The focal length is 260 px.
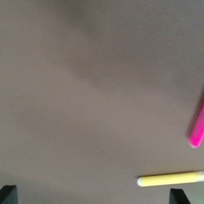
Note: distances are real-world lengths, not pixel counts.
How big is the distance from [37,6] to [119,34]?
0.222ft

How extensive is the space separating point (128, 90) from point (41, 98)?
3.84 inches

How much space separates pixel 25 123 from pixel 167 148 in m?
0.193

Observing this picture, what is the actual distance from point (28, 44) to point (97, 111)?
0.366 feet

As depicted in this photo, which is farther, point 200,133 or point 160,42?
point 200,133

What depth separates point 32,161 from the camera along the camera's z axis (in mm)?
428

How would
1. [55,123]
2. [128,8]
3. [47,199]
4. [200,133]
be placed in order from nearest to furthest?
[128,8]
[200,133]
[55,123]
[47,199]

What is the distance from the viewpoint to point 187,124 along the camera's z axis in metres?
0.304

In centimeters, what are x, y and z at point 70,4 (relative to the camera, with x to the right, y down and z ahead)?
(-2.4, -7.3, 19.5)

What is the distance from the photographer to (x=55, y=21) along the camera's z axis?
20.8cm

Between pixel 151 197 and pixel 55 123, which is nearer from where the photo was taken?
pixel 55 123

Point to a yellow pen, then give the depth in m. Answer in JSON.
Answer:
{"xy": [178, 177], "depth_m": 0.408}

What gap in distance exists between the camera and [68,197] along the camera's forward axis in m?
0.563

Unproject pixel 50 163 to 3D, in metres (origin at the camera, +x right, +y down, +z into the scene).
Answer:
(-0.086, 0.103, 0.429)

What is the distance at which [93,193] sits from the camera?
1.721 feet

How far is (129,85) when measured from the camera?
25.9 cm

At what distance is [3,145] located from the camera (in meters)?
0.391

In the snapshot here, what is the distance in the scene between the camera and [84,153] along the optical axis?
1.276 feet
